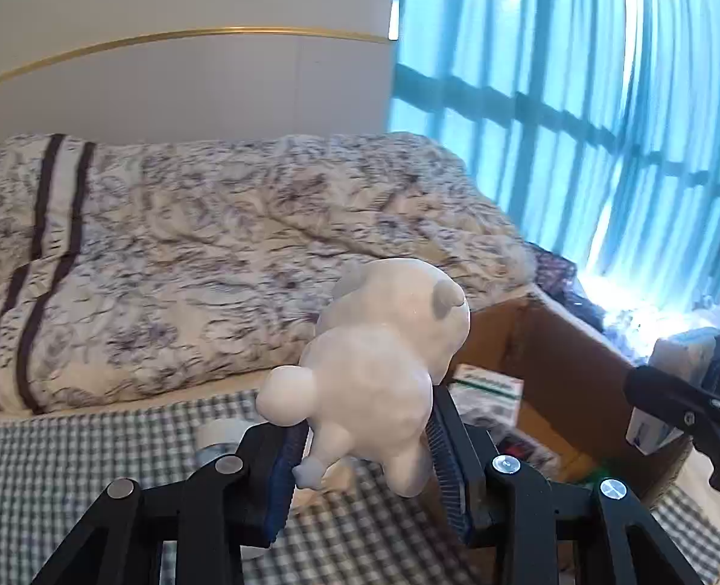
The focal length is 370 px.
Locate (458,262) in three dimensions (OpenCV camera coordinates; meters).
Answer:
(0.163, -0.051, 0.604)

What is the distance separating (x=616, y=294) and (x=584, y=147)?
90.0 cm

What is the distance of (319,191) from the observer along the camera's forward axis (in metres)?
0.71

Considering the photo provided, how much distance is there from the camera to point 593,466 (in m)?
0.36

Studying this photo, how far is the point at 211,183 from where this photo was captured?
2.325 feet

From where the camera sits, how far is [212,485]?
0.217 feet

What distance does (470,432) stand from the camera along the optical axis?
8.8 cm

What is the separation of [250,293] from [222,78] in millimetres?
812

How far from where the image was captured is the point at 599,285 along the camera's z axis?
1978mm

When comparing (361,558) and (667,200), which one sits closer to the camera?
(361,558)

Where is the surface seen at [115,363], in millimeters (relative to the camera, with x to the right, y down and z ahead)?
(-329, 93, 416)

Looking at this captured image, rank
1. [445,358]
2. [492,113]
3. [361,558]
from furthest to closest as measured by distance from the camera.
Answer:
1. [492,113]
2. [361,558]
3. [445,358]

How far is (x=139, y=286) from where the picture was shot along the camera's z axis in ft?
1.84

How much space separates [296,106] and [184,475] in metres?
1.08

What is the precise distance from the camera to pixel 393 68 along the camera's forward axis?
1.12m

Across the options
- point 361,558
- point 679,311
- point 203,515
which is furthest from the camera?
point 679,311

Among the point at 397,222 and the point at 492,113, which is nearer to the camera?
the point at 397,222

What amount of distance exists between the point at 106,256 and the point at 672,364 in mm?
808

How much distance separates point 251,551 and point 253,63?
1.19m

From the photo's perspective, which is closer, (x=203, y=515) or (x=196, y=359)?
(x=203, y=515)

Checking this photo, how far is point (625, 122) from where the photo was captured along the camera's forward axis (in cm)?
162.9

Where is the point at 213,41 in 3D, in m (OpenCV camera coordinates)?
(-0.441, -0.757, 0.873)

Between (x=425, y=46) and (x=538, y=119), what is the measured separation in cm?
69.8
